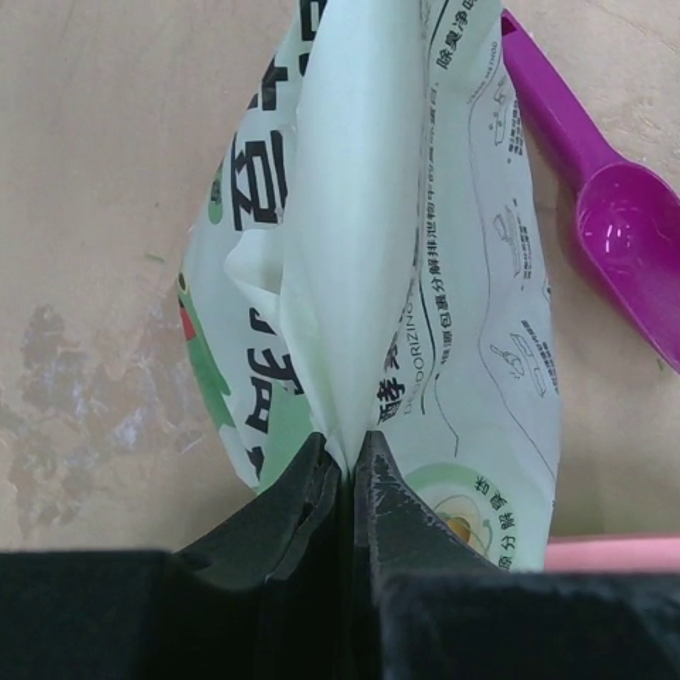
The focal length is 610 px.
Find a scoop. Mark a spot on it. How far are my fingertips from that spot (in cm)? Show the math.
Where the fingertips would meet: at (351, 448), depth: about 14.8 cm
Scoop: at (642, 251), depth: about 31.8 cm
Ahead = object depth - fingertip depth = 31.8 - 14.8 = 17.0 cm
Right of the fingertips: about 14.4 cm
Down from the fingertips: about -7.4 cm
Distance = sqrt(ahead^2 + right^2 + down^2) = sqrt(17.0^2 + 14.4^2 + (-7.4)^2) = 23.5 cm
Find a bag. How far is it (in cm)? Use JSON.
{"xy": [363, 282], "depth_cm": 12.4}
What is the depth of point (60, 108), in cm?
35.8
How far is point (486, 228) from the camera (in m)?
0.20
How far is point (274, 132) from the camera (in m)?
0.16
